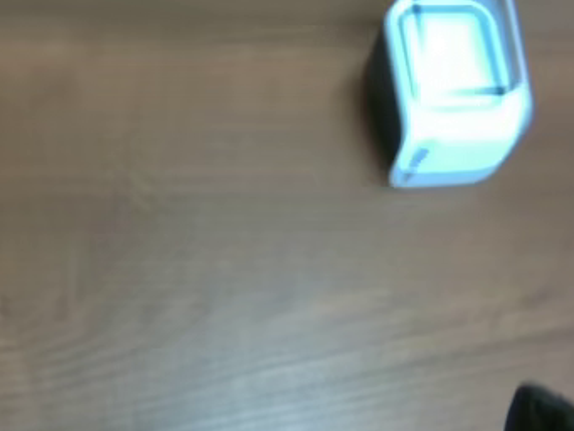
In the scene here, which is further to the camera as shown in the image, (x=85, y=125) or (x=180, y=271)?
(x=85, y=125)

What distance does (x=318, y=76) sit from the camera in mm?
479

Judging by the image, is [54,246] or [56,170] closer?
[54,246]

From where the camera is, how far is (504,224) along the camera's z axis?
433 millimetres

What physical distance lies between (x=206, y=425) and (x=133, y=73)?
285mm

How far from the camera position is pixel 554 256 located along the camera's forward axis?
16.79 inches

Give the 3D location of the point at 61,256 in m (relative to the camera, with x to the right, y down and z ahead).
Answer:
(-0.150, 0.027, 0.346)

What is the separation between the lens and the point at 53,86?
16.48 inches

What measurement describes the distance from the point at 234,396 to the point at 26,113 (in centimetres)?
26.4

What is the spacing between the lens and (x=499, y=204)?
443 mm

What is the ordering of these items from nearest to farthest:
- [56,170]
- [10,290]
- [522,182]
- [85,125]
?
[10,290]
[56,170]
[85,125]
[522,182]

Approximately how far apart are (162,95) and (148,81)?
1.8 cm

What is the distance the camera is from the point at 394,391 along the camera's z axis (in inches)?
13.66

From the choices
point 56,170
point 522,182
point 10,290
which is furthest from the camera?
point 522,182

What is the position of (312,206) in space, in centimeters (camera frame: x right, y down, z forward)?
(1.7, -0.7, 40.7)

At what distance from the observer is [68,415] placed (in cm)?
29.7

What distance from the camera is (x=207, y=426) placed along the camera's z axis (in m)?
0.311

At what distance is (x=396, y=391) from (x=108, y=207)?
22.4cm

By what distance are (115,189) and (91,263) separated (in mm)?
61

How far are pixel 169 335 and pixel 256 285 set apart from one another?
0.221 ft

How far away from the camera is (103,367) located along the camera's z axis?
315 millimetres

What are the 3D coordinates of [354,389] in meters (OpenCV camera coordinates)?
(0.040, 0.107, 0.341)

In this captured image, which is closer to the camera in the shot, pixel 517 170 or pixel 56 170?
pixel 56 170
